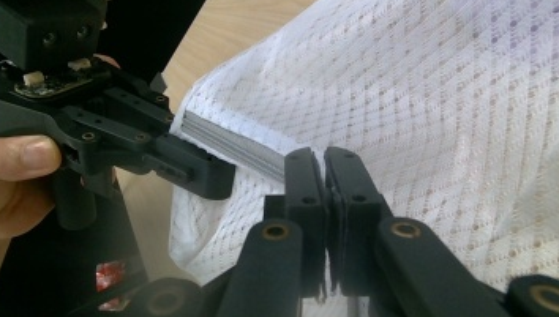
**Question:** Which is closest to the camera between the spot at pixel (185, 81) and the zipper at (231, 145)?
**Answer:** the zipper at (231, 145)

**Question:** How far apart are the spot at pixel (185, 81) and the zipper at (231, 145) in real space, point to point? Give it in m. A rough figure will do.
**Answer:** about 0.26 meters

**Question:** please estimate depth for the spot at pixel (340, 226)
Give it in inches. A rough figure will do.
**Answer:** about 3 inches

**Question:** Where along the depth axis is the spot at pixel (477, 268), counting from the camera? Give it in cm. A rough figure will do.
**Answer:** about 11 centimeters

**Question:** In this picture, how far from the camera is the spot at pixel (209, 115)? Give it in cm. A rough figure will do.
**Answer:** about 14 centimeters

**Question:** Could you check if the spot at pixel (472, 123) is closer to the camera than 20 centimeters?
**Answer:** yes

